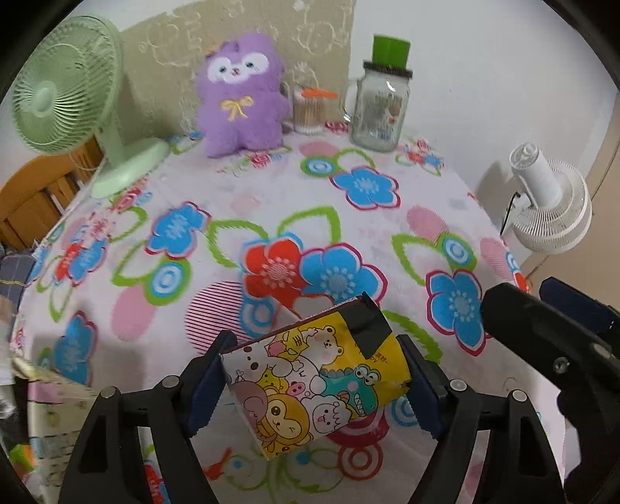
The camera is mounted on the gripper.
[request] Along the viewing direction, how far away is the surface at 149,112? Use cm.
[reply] Roughly 31.2 cm.
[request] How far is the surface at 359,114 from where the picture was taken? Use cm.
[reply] Maybe 28.6 cm.
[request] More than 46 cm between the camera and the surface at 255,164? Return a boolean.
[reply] False
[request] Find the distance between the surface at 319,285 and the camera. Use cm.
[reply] Estimated at 18.5 cm.
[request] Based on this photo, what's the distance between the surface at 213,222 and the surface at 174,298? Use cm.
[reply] approx 8.9 cm
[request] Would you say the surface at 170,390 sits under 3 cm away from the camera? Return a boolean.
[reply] False
